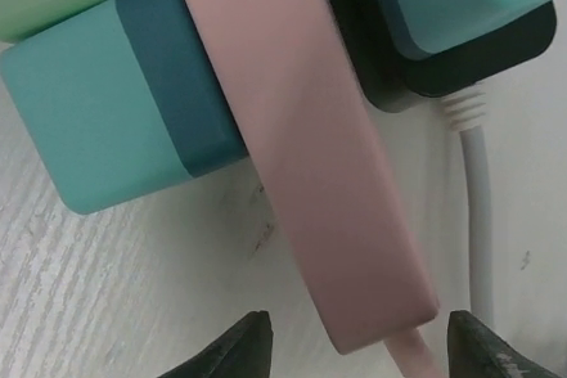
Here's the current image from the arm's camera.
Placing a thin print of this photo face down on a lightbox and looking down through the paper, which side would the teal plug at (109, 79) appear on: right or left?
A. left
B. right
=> B. right
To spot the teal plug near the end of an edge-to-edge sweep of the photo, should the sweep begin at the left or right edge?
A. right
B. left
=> A. right
